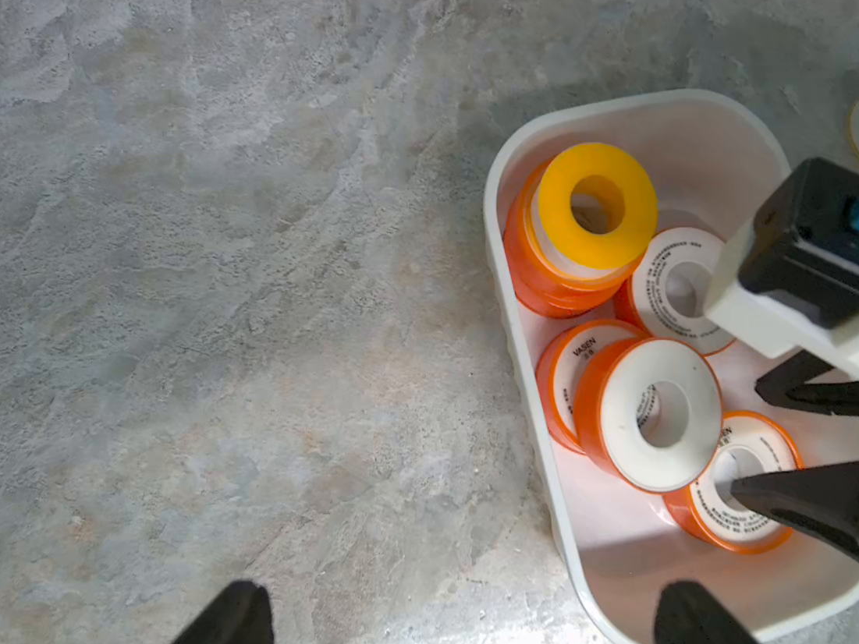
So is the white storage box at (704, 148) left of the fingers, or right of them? Right.
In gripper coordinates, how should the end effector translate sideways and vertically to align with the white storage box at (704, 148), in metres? Right 0.139m, then up 0.026m.
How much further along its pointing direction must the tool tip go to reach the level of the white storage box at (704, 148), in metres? 0.246m.
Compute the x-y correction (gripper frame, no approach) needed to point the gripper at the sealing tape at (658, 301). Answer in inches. Right 4.1in, then down 1.6in.
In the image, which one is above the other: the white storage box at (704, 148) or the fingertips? The white storage box at (704, 148).
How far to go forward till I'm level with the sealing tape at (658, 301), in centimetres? 19.3cm.
